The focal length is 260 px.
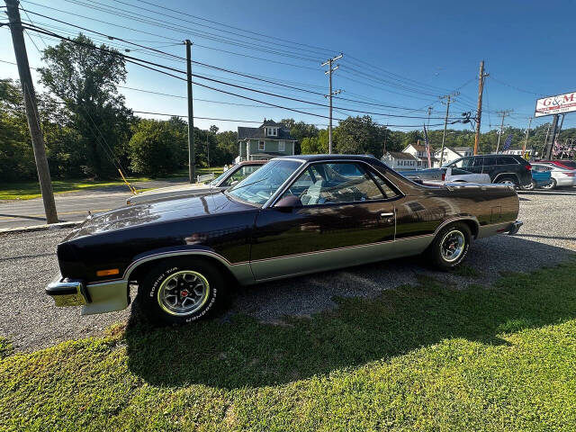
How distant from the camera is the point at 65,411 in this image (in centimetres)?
170

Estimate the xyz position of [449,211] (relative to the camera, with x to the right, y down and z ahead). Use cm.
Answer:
(213, -7, 343)

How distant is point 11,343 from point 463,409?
3.68 metres

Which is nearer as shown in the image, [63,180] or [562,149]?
[63,180]

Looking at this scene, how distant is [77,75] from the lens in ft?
102

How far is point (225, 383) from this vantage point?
6.24 ft

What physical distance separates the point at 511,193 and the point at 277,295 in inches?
151

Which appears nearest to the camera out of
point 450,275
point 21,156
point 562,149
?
point 450,275

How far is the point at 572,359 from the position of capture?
6.75 ft

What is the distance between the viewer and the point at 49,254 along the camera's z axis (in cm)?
456

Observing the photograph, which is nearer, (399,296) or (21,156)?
(399,296)

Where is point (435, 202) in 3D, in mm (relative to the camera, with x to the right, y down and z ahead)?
(1888, -167, 3334)

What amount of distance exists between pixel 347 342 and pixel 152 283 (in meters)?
1.81

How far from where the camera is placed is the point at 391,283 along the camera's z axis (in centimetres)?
336

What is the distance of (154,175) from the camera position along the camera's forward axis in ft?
119

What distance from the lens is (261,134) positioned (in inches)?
1631

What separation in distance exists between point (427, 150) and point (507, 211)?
23.7m

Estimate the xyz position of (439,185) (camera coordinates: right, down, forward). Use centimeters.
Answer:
(215, -43, 368)

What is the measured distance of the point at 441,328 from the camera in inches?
97.4

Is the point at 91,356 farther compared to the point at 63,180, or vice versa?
the point at 63,180

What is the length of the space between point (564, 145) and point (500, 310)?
3935 inches

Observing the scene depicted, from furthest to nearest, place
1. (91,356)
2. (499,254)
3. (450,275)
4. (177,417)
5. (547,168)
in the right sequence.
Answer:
(547,168) > (499,254) > (450,275) > (91,356) > (177,417)

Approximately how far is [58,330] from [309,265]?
8.31ft
